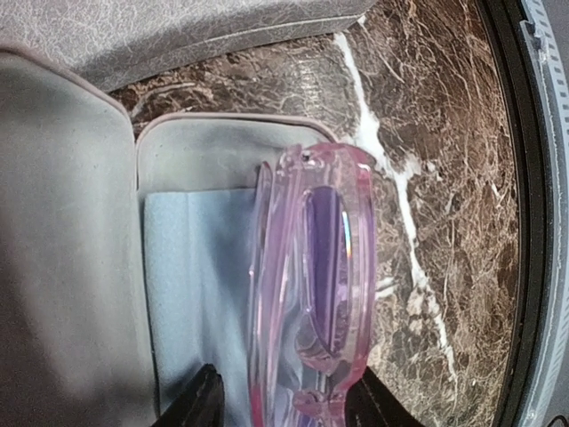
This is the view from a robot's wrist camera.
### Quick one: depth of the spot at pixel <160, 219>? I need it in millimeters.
89mm.

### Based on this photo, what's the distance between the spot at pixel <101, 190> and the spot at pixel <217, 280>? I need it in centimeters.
4.8cm.

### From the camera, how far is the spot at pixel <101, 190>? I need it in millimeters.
78mm.

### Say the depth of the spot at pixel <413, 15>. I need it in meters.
0.125m.

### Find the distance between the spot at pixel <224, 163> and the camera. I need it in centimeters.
10.3cm.

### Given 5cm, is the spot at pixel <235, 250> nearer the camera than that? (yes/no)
No.

